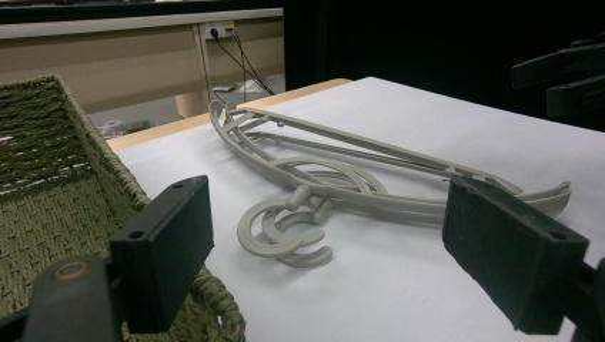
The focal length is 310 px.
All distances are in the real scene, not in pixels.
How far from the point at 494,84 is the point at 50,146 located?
1.083 m

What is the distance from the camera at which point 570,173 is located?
1.227 feet

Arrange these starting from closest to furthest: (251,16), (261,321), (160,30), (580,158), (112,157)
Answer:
(112,157) → (261,321) → (580,158) → (160,30) → (251,16)

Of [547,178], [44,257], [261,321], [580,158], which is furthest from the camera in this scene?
[580,158]

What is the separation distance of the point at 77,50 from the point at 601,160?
174.5 centimetres

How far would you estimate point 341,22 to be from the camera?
4.607ft

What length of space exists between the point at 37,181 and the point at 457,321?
438 mm

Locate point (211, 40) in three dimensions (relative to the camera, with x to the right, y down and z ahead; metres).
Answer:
(-0.466, -0.681, 1.611)

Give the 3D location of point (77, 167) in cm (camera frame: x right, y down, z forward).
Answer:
(-26.4, -0.4, 36.3)

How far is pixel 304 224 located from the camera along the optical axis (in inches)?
11.68

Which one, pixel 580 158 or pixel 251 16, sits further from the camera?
pixel 251 16

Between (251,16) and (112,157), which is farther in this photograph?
(251,16)

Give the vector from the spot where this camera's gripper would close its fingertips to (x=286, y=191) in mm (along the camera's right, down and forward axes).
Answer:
(-27, 17, 231)

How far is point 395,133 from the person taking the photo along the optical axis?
1.551ft

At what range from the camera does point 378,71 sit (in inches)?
51.52

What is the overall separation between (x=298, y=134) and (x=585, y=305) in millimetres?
421

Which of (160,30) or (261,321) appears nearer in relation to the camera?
(261,321)

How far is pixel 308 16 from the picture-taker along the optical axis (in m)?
1.449

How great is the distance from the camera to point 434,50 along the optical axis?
42.06 inches

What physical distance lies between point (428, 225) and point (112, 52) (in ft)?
5.285

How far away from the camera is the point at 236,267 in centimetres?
25.2

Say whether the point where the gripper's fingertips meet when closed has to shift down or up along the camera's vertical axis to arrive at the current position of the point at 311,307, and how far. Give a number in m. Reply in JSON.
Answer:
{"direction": "down", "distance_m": 0.092}

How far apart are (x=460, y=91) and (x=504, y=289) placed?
1116 millimetres

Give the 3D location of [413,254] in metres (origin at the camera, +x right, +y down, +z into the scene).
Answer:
(0.096, 0.072, 0.265)

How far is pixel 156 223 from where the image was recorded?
71mm

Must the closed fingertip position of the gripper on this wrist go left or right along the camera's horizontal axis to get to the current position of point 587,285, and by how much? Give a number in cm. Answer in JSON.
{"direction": "right", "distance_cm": 4.6}

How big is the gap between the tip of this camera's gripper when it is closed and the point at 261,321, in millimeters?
144
